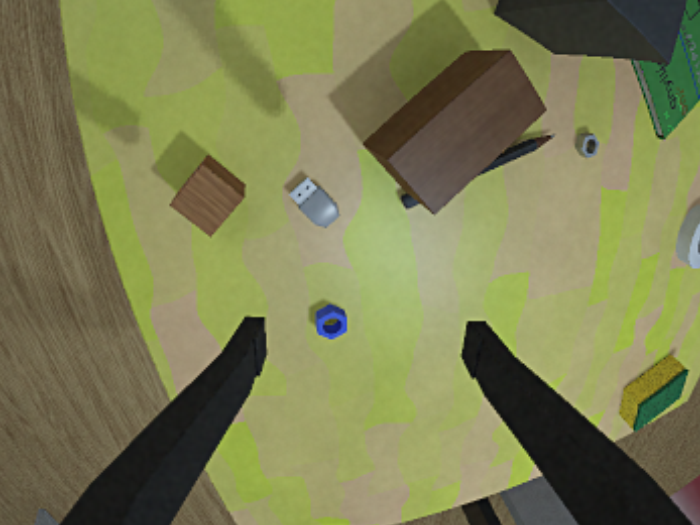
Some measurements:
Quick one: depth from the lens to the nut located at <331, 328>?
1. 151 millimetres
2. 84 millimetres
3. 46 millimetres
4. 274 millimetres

4. 274 millimetres

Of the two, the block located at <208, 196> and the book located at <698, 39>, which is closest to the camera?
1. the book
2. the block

2. the block

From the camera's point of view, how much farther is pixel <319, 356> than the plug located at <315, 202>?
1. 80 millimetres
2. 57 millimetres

2. 57 millimetres

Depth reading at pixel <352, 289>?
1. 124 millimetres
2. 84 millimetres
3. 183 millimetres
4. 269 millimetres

4. 269 millimetres

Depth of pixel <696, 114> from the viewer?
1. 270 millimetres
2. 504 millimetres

1. 270 millimetres

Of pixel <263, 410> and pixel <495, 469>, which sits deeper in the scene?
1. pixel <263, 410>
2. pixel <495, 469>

2. pixel <495, 469>

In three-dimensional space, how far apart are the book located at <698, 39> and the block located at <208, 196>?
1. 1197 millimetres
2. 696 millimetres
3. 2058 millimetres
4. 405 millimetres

4. 405 millimetres

